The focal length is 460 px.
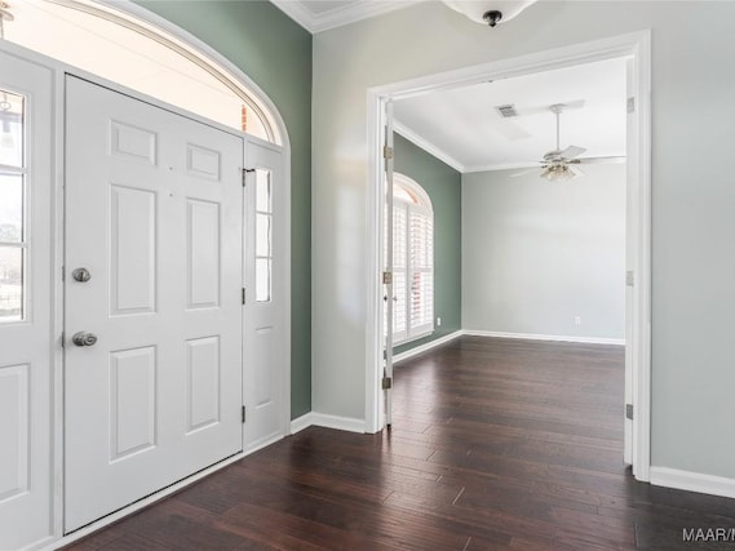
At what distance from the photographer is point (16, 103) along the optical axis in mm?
1815

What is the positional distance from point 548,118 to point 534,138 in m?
0.93

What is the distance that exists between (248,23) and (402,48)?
1.07m

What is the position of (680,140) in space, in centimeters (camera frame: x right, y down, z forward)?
(171, -74, 257)

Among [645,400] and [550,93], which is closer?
[645,400]

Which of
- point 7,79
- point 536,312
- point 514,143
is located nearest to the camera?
point 7,79

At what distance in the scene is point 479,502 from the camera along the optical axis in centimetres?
240

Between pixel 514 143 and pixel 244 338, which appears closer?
pixel 244 338

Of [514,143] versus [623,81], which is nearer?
[623,81]

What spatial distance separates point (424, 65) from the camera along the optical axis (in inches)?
126

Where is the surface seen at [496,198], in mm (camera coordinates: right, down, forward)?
(2287, -1377, 8252)

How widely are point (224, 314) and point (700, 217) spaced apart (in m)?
2.76

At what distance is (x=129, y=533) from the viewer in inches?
80.9

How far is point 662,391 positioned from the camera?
8.61ft

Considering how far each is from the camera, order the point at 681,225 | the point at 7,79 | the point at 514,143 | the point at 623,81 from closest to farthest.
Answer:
the point at 7,79 < the point at 681,225 < the point at 623,81 < the point at 514,143

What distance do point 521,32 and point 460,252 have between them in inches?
226

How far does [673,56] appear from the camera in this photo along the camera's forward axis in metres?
2.58

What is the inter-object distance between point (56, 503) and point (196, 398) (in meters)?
0.83

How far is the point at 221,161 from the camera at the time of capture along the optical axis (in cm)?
277

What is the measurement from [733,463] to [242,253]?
9.83 feet

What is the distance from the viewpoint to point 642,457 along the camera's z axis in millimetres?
2650

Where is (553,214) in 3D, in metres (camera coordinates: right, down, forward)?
(3.14, -1.03, 7.90)

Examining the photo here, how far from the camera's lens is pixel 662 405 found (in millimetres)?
2624
